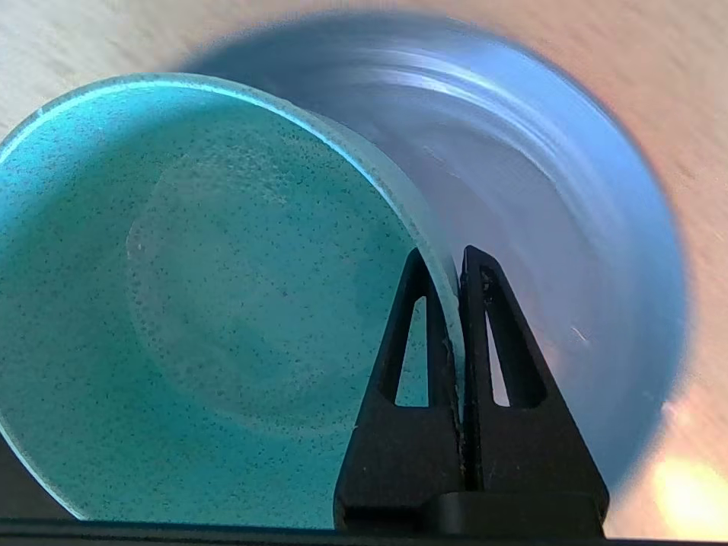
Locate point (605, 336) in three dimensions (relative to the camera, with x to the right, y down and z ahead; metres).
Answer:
(0.094, 0.025, 0.185)

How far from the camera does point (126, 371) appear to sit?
17.4 centimetres

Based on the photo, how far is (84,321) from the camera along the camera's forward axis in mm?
166

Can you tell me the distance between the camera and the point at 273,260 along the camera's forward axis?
174mm

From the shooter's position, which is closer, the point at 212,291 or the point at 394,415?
the point at 394,415

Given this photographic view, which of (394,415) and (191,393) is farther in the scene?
(191,393)

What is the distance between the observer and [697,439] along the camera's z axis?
198 millimetres

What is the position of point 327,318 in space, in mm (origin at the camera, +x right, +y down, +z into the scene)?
(-12, 16, 176)

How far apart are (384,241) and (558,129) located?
0.069 metres

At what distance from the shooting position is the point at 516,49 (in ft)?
0.520

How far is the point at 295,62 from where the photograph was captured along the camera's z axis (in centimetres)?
16.6

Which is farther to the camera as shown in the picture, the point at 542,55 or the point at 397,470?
the point at 542,55

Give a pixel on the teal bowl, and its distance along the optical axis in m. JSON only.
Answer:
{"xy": [161, 303], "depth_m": 0.179}

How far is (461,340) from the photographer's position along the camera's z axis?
4.02 inches

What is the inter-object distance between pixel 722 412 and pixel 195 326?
214 mm

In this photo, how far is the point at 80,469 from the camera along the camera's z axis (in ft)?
0.507

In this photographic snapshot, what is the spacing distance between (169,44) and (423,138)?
3.45 inches

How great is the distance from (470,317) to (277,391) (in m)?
0.100
